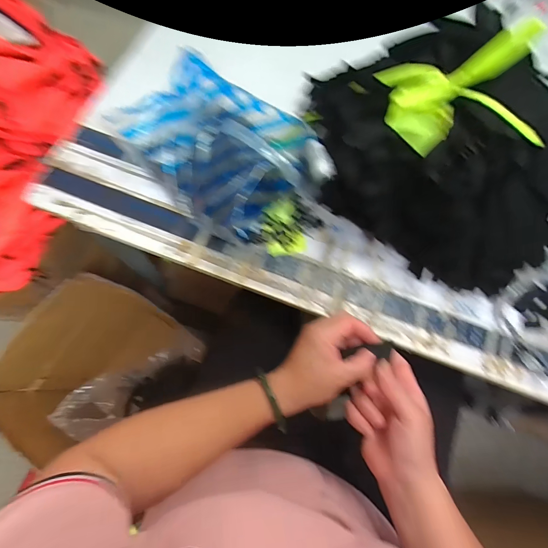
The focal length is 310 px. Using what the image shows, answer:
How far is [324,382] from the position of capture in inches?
12.14

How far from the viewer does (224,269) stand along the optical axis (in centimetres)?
49.1

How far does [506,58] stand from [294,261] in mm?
367

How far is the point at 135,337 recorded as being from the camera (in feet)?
3.750

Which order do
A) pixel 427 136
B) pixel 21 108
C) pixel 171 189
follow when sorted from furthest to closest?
1. pixel 21 108
2. pixel 171 189
3. pixel 427 136

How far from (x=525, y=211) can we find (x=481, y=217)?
5.4 centimetres

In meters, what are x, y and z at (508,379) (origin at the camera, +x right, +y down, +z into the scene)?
(0.344, 0.156, 0.440)

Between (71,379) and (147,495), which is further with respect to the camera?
(71,379)

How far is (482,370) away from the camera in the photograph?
1.464 ft

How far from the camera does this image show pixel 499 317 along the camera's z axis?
46.9cm

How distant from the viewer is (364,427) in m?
0.317

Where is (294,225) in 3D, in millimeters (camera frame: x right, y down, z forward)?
(35, -80, 521)

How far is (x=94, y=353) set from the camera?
103.6cm

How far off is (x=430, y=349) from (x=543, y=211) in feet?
0.756

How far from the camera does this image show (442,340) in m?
0.458

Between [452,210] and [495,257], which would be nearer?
[452,210]

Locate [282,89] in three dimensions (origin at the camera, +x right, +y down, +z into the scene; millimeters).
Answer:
(22, -465, 805)

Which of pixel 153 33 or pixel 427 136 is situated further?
pixel 153 33

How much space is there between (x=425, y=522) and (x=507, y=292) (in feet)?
1.116

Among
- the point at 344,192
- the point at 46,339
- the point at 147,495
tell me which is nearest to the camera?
the point at 147,495

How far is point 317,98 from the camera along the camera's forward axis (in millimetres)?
604

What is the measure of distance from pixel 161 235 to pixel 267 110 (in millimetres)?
259

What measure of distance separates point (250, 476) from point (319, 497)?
76 millimetres
